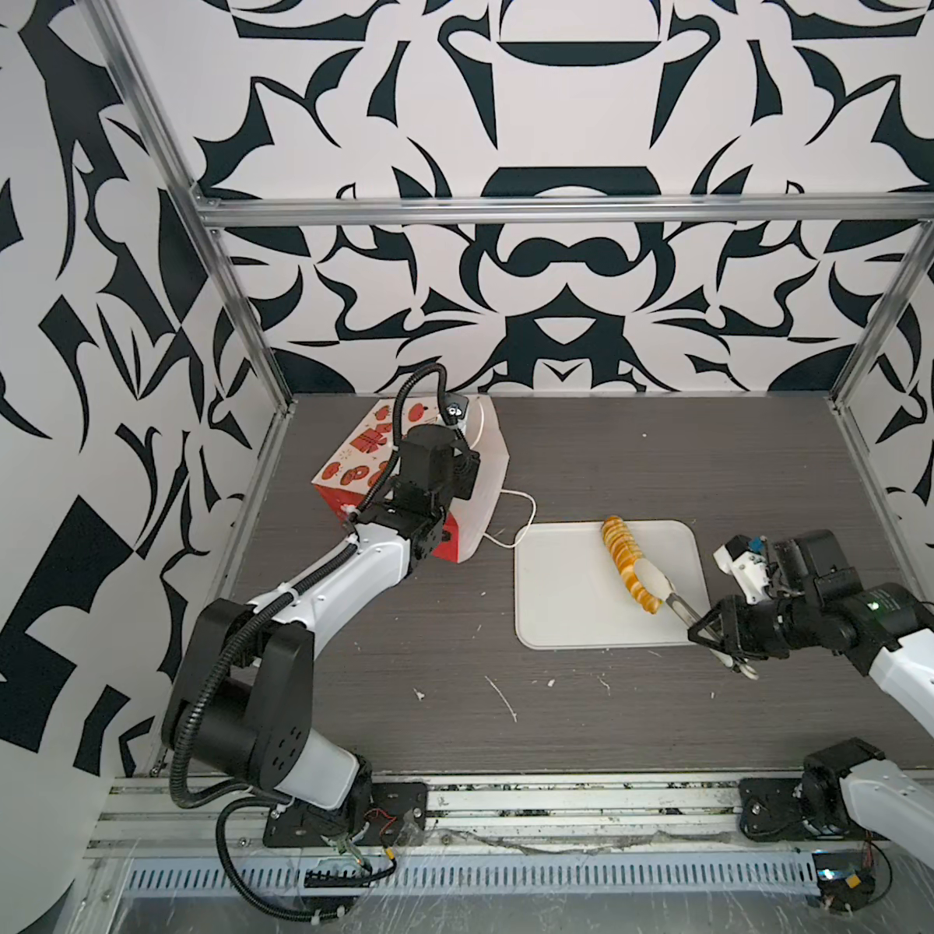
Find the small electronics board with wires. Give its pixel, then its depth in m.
(846, 879), 0.711 m
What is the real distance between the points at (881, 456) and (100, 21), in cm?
142.0
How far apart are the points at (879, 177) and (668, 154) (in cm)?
34.1
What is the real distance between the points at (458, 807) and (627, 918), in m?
0.24
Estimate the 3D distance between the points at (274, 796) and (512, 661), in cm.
35.2
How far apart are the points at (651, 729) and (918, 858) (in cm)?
33.1
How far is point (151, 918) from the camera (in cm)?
68.7
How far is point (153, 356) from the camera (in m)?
0.87
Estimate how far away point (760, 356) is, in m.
1.20
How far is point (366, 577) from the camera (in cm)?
57.4
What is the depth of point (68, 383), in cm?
71.5
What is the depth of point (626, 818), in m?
0.76
